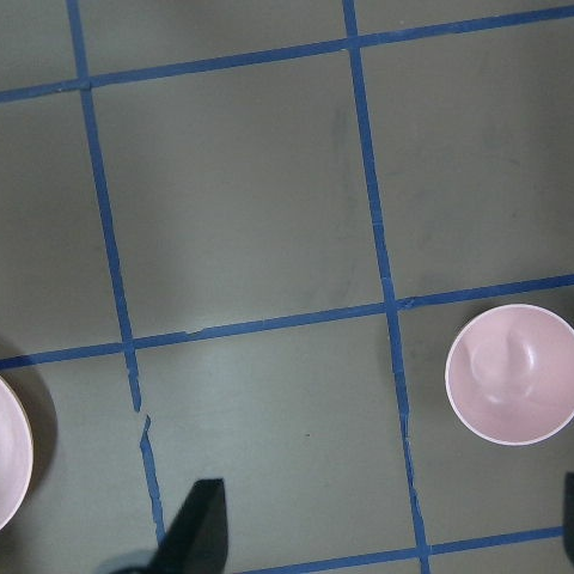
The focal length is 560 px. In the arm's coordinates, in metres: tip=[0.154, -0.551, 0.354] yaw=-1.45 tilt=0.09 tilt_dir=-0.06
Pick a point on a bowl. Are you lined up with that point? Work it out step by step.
Bowl: pixel (516, 374)
Spot straight below the gripper: (361, 345)
Offset right in the picture ~ 0.142 m
Offset up in the picture ~ -0.031 m
Picture right, in the arm's axes = (cos(yaw), sin(yaw)) = (cos(-1.45), sin(-1.45)) = (0.121, -0.993)
Picture up, in the arm's axes = (-sin(yaw), cos(yaw)) = (0.993, 0.121)
Move = offset right * picture right + offset up * picture up = 0.142 * (0.121, -0.993) + (-0.031) * (0.993, 0.121) = (-0.014, -0.145) m
New position = tip + move = (0.154, -0.551) + (-0.014, -0.145) = (0.140, -0.696) m
Length of the move = sqrt((-0.014)**2 + (-0.145)**2) = 0.146 m
Lined up (within 0.02 m)? 0.146 >= 0.02, so no
